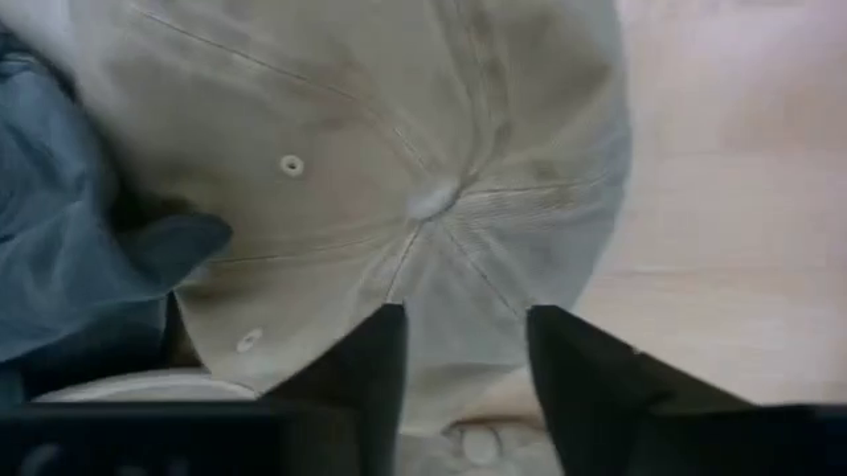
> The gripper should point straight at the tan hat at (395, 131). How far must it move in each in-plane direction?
0.8 inches left and 1.6 inches up should do it.
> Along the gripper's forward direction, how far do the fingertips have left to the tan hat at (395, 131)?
Around 2.0 inches to go.
